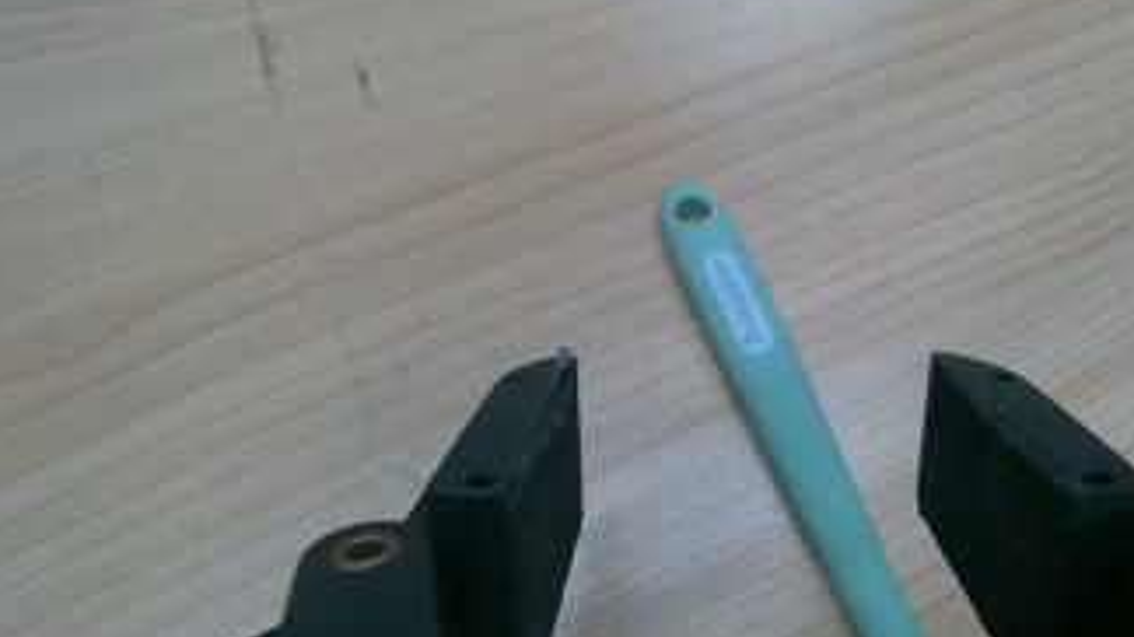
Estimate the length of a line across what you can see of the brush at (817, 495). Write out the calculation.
True span ≈ 1.2 cm
Endpoints: (791, 508), (851, 479)
Span in pixels = sqrt((851 - 791)^2 + (508 - 479)^2) = 67 px
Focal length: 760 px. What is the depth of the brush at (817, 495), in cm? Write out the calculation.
Distance from the camera = focal length * true span / span in pixels = 760 * 1.2 / 67 = 13.6 cm
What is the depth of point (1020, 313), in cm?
15.9
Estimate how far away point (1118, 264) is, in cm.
16.4
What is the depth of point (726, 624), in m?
0.132
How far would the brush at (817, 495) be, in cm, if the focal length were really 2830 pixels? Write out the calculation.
Distance from the camera = focal length * true span / span in pixels = 2830 * 1.2 / 67 = 50.7 cm
